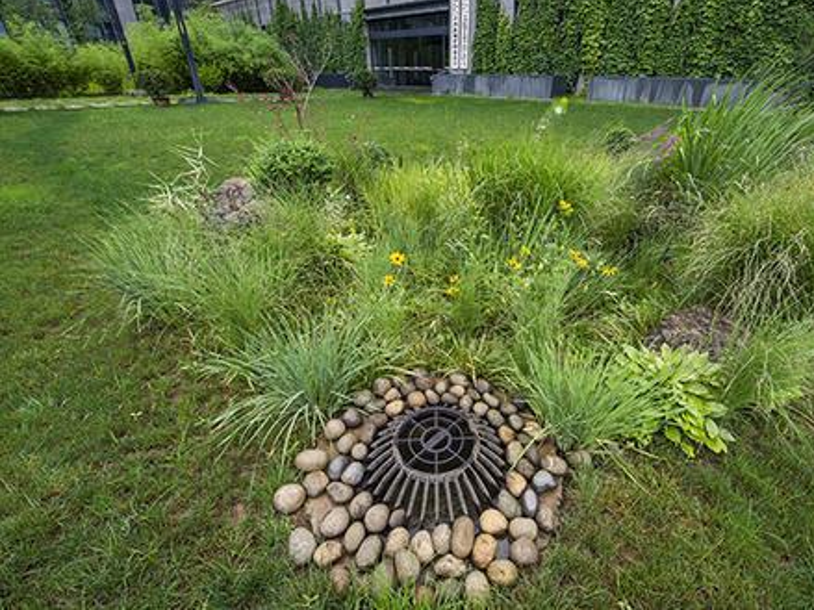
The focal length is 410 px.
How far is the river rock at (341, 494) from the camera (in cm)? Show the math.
Endpoints: (326, 491), (353, 492)
Actual span ≈ 9.9 cm
Apparent span = sqrt((353 - 326)^2 + (492 - 491)^2) = 27 px
Depth = focal length * actual span / apparent span = 410 * 9.9 / 27 = 150.3 cm
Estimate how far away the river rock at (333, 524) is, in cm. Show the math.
Endpoints: (335, 506), (334, 537)
Actual span ≈ 10.5 cm
Apparent span = sqrt((335 - 334)^2 + (537 - 506)^2) = 31 px
Depth = focal length * actual span / apparent span = 410 * 10.5 / 31 = 138.9 cm
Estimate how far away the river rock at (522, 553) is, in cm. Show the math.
Endpoints: (523, 537), (523, 566)
Actual span ≈ 9.7 cm
Apparent span = 566 - 537 = 29 px
Depth = focal length * actual span / apparent span = 410 * 9.7 / 29 = 137.1 cm
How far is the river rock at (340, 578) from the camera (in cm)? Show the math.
Endpoints: (339, 564), (339, 592)
Actual span ≈ 8.6 cm
Apparent span = 592 - 564 = 28 px
Depth = focal length * actual span / apparent span = 410 * 8.6 / 28 = 125.9 cm
